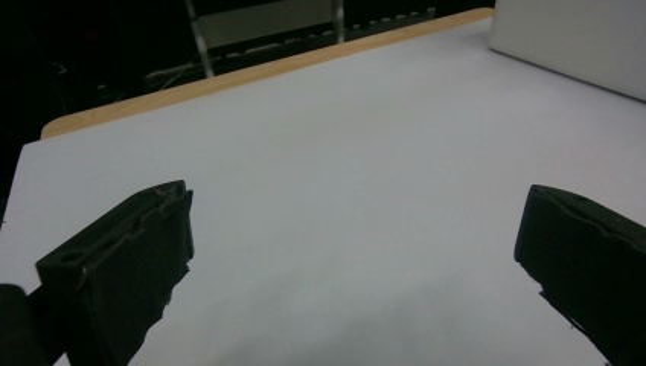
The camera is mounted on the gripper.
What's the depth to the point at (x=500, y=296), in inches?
7.5 inches
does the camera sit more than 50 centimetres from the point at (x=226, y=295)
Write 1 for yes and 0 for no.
0
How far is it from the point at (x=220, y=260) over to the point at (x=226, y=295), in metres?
0.027 metres
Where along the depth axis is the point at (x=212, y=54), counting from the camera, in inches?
78.9 inches
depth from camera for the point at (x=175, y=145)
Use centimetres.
32.4 centimetres
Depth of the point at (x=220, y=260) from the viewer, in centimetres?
21.9 centimetres
